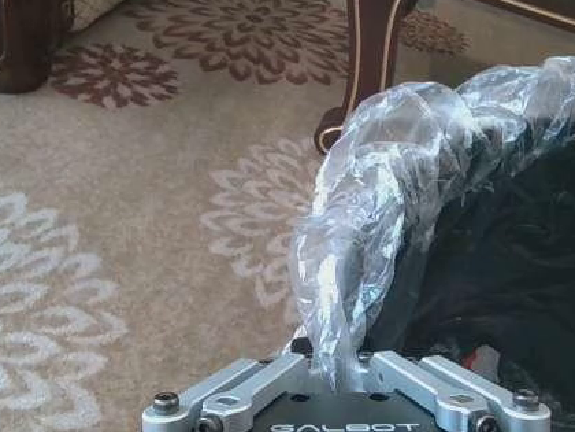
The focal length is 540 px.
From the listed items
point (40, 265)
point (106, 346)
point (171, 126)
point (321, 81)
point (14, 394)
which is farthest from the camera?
point (321, 81)

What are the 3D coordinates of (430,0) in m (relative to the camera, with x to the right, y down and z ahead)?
(0.437, -0.655, 1.643)

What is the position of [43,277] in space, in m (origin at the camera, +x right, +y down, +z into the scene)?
(-0.272, 0.069, 0.605)

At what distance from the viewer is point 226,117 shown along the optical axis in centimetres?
92.8

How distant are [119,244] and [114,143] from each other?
0.683 feet

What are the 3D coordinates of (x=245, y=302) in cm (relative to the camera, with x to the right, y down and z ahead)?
(-4.9, 10.2, 63.9)

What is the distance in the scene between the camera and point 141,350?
1.849 ft

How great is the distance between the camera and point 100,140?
31.73 inches

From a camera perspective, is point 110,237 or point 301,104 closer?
point 110,237

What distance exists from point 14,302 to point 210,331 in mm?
208

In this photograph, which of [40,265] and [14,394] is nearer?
[14,394]

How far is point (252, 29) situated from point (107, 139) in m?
0.530

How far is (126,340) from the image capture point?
56.8 cm

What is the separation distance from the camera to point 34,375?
20.46 inches

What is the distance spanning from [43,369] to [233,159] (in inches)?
16.65

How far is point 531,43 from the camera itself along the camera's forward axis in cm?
157.3

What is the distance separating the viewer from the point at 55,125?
2.657 feet

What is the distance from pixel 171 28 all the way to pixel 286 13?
12.71 inches

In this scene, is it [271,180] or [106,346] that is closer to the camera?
[106,346]

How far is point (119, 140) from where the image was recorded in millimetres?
816

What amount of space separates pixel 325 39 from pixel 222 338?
2.855 feet

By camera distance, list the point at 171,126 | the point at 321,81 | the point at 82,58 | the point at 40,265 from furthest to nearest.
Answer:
the point at 321,81
the point at 82,58
the point at 171,126
the point at 40,265

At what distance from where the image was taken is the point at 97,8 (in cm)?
97.1
